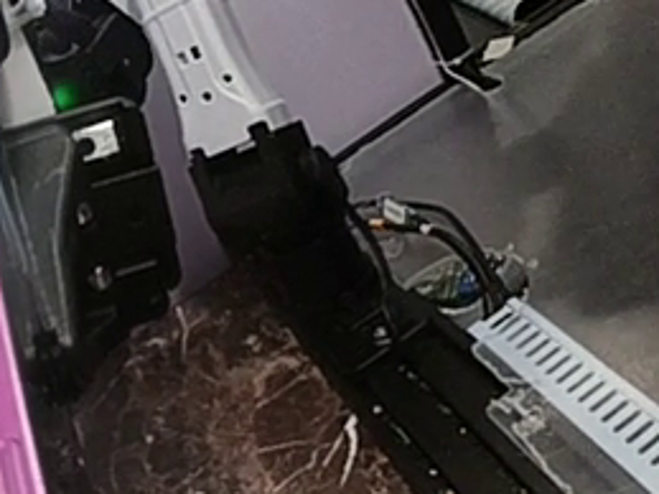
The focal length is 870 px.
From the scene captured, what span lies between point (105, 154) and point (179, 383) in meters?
0.43

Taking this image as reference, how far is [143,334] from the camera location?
750mm

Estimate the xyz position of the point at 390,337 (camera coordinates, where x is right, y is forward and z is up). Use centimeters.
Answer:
(4.1, 57.8, -5.9)

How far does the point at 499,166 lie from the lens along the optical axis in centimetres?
70.1

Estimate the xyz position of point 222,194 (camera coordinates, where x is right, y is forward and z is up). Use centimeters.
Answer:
(-6.9, 56.4, 3.4)

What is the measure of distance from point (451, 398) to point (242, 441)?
14.6 cm

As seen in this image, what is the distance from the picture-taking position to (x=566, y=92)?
74.6 centimetres

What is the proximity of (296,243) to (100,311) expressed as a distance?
34.6cm

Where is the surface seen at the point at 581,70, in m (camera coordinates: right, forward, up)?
(0.233, 0.769, 0.158)

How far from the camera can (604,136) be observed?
66.4 cm

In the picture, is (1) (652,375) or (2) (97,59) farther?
(1) (652,375)

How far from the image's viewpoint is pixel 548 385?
48.3cm

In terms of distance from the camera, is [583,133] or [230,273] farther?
[230,273]

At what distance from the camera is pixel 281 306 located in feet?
2.22

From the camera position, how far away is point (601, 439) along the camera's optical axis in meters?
0.43

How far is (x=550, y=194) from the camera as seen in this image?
0.63 metres

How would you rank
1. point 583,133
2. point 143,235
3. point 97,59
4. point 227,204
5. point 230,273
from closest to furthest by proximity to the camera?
point 143,235 → point 97,59 → point 227,204 → point 583,133 → point 230,273

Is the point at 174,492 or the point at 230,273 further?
the point at 230,273

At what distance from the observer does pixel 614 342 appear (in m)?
0.48

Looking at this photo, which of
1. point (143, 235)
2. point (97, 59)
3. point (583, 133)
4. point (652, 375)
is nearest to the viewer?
point (143, 235)

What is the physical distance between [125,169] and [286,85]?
1.887ft

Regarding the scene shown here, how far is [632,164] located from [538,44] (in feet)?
0.88

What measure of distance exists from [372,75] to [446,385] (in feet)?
1.33
